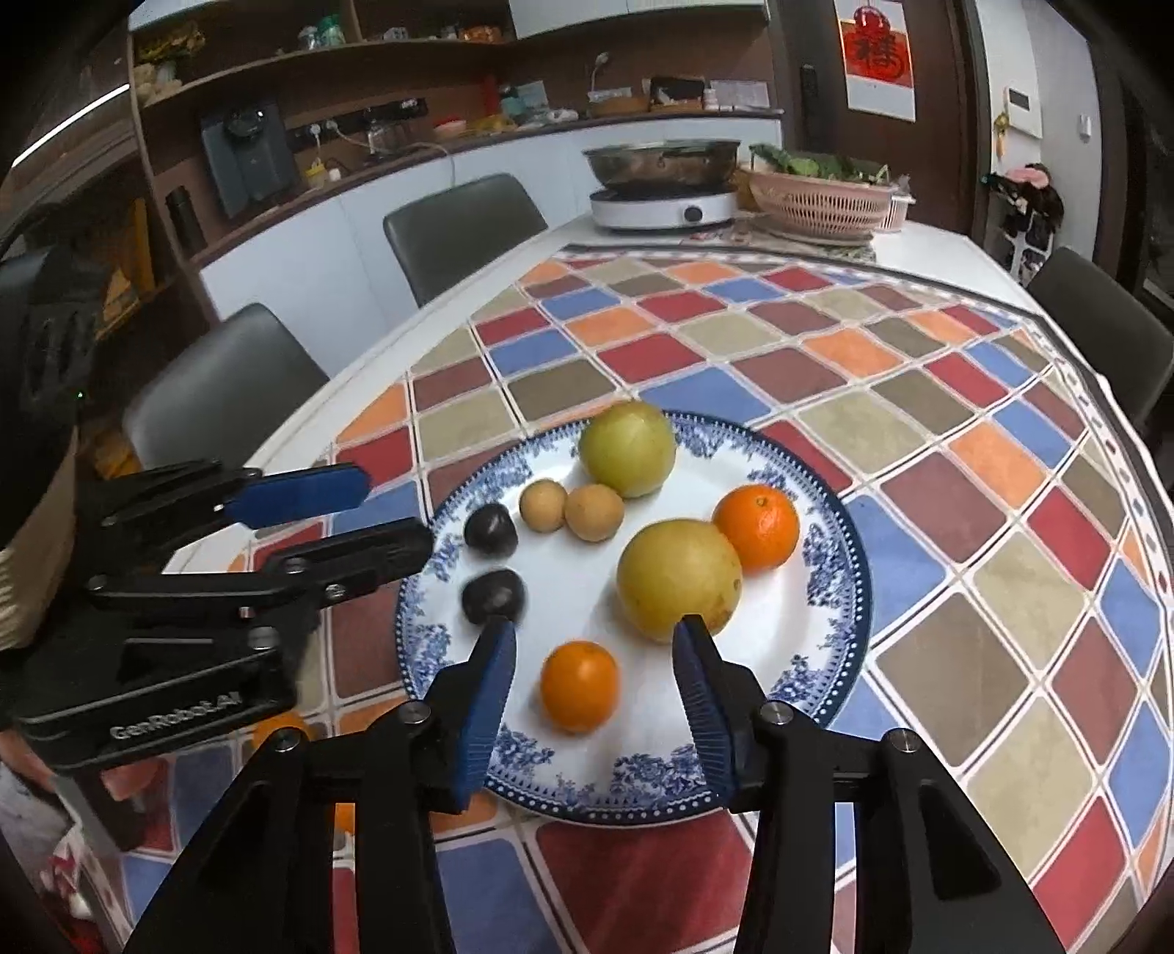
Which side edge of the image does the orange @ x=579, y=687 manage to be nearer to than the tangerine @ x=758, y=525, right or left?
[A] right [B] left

B

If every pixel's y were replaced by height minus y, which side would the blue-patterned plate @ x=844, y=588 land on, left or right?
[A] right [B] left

A

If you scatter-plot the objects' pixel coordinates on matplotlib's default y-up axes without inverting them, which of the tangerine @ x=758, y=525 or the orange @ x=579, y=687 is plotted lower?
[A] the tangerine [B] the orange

A

